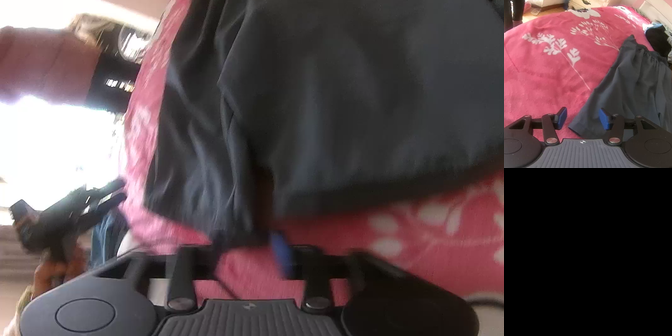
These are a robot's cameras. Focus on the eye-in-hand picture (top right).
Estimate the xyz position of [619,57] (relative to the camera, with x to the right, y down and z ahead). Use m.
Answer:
(0.102, -0.085, 0.327)

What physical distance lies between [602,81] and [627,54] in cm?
16.9

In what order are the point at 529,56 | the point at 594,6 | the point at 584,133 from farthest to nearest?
the point at 594,6 > the point at 529,56 > the point at 584,133

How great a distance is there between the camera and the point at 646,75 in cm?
34.5

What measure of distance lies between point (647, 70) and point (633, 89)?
0.144 meters

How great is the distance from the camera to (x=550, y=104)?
19.5 cm

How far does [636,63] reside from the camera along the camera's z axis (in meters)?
0.349

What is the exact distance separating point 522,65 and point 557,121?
175 mm

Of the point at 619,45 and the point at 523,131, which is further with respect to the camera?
the point at 619,45

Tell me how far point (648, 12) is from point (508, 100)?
1.528 meters

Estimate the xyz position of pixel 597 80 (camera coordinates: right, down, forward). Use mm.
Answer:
(23, -9, 266)

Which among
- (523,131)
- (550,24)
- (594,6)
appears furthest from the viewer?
(594,6)

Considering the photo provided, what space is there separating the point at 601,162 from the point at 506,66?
0.248 m

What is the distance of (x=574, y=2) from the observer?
109.8 centimetres

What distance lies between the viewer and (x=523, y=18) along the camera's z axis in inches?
35.67

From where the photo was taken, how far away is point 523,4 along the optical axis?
558mm

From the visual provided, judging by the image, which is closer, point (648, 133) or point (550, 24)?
point (648, 133)

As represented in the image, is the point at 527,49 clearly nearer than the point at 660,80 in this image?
Yes

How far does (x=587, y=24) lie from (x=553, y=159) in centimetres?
42.8

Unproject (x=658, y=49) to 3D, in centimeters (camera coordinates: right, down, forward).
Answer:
(45.9, -22.8, 55.5)

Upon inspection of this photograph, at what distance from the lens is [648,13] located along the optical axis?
94.9 cm

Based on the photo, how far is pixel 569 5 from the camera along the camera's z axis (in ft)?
3.827

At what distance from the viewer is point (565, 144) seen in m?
0.057
